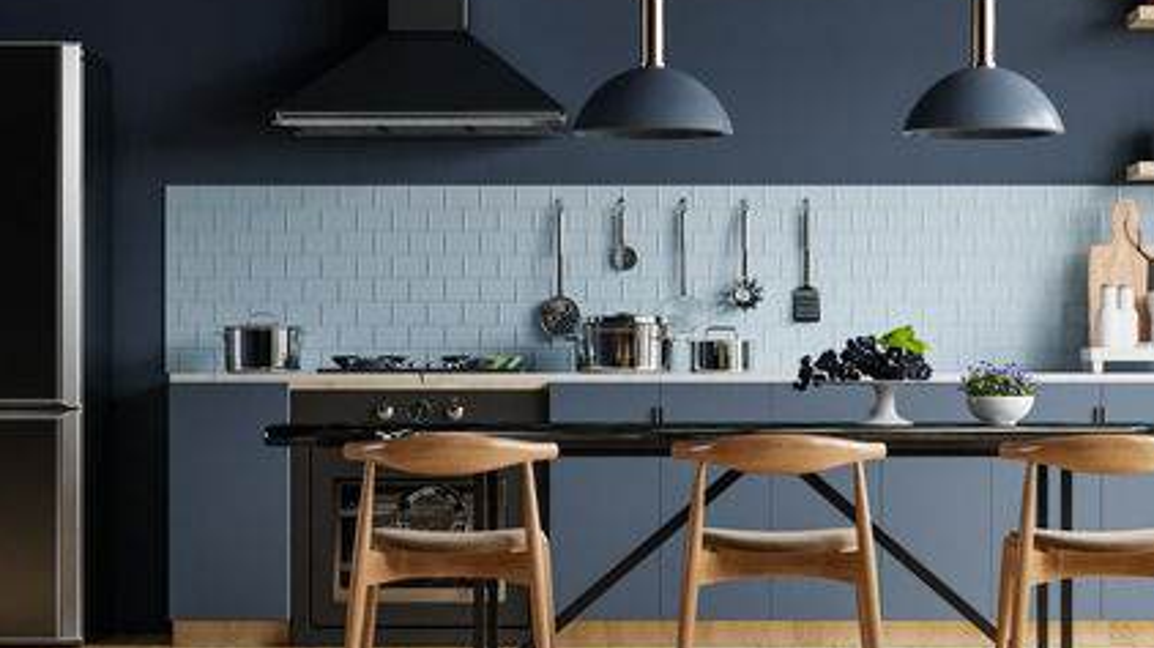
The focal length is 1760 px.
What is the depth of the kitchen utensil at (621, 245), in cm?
671.9
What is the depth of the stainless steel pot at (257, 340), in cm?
634.0
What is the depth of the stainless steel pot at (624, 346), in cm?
637.5
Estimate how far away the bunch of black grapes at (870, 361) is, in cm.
503.9
